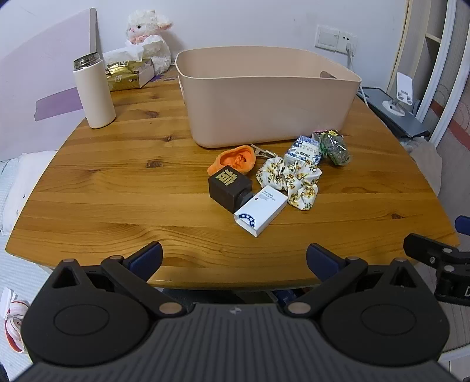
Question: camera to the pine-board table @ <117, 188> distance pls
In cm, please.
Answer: Depth: 27.0cm.

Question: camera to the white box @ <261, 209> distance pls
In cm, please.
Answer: Depth: 23.6cm.

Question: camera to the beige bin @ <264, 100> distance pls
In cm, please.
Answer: Depth: 26.5cm.

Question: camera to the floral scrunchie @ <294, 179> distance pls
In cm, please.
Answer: Depth: 25.3cm.

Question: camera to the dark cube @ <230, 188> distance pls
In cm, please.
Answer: Depth: 23.3cm.

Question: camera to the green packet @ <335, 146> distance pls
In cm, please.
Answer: Depth: 29.3cm.

